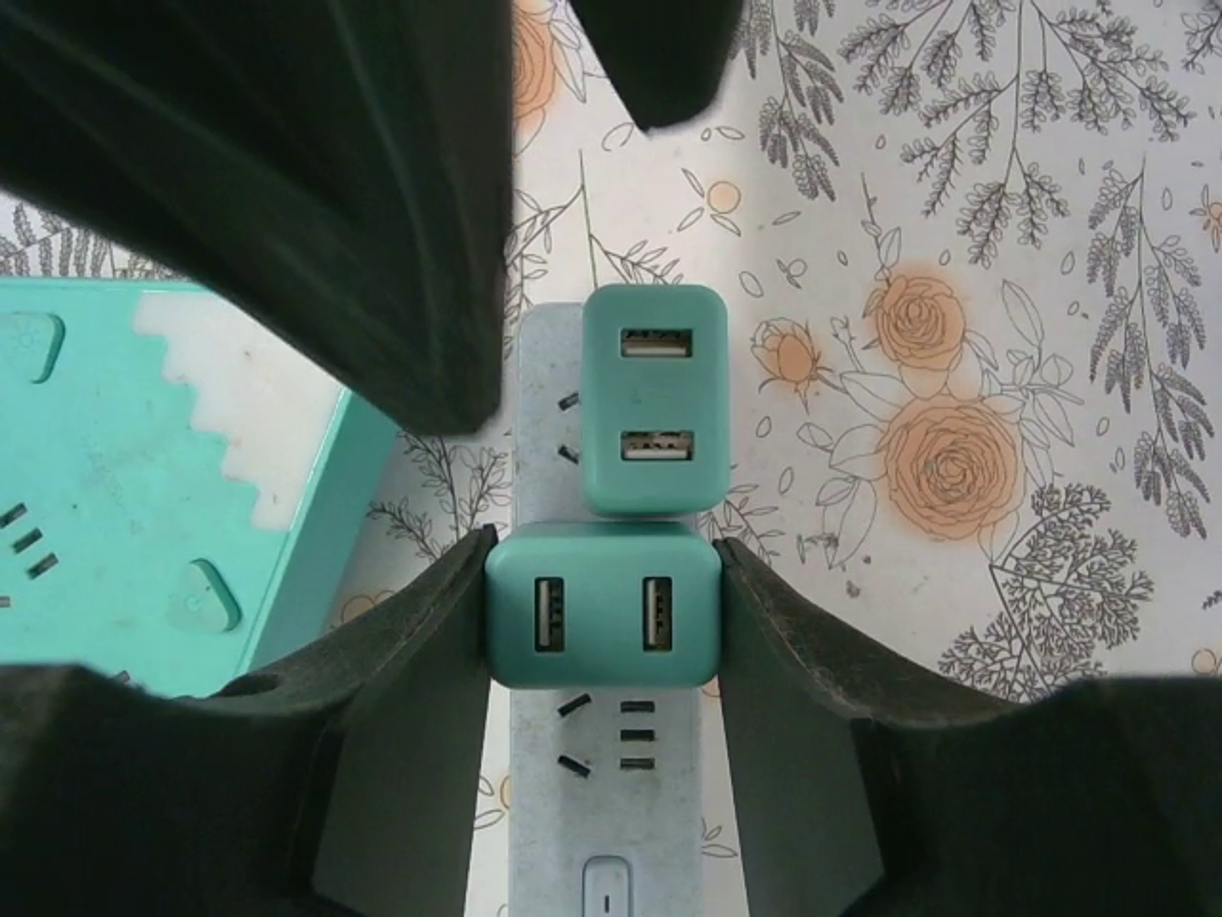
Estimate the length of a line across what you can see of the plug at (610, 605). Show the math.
Real size ≈ 3.9 cm
Edge pixels: (487, 605), (720, 605)
Apparent size = 720 - 487 = 233 px
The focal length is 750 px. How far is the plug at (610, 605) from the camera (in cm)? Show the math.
Depth = focal length × real size / apparent size = 750 × 3.9 / 233 = 12.6 cm
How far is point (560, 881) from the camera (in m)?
0.17
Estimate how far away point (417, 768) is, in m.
0.09
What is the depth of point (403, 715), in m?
0.08
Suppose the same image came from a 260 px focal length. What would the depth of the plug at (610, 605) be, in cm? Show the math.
Depth = focal length × real size / apparent size = 260 × 3.9 / 233 = 4.4 cm
